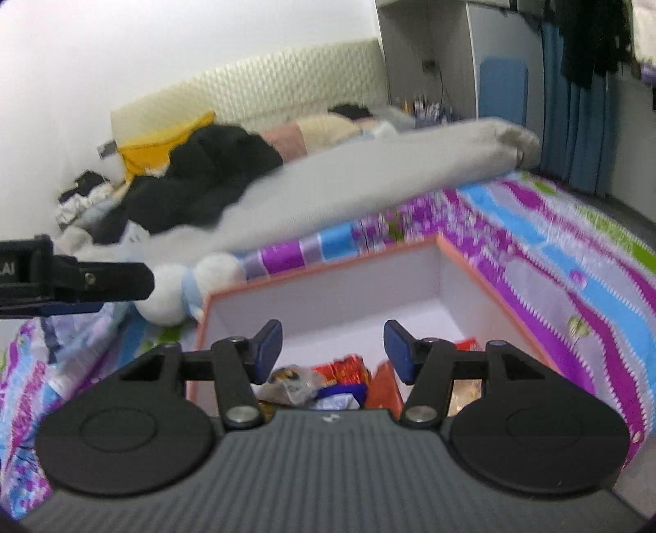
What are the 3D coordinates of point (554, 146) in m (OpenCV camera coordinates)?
(1.679, -0.809, 1.754)

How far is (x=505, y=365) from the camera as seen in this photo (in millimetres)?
78

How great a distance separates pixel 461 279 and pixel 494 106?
156.6cm

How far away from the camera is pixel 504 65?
1213mm

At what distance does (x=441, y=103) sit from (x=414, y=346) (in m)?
2.187

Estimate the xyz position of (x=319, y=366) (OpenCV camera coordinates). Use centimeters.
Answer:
(-1.8, 15.0, 38.6)

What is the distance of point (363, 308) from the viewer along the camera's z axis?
0.445m

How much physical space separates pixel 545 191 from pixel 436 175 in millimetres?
329

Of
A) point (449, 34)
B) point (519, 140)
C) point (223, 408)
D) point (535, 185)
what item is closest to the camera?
point (223, 408)

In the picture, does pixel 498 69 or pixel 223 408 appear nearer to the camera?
pixel 223 408

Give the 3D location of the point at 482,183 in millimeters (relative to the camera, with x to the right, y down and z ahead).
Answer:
(412, -194, 748)

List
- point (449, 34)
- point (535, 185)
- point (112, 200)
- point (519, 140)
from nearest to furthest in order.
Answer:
point (535, 185) → point (519, 140) → point (112, 200) → point (449, 34)

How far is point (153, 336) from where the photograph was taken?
0.487m

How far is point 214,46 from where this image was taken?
145.2 centimetres

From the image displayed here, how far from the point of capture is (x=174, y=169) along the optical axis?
843mm

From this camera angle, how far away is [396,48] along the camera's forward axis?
5.432ft

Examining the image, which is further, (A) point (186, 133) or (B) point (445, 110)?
(B) point (445, 110)

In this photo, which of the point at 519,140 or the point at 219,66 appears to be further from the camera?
the point at 219,66

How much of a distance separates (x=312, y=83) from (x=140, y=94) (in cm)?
111.5

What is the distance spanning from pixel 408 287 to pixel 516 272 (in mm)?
195

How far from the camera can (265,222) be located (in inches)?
25.58

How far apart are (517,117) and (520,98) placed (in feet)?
0.366

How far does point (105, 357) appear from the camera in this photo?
45.2 cm
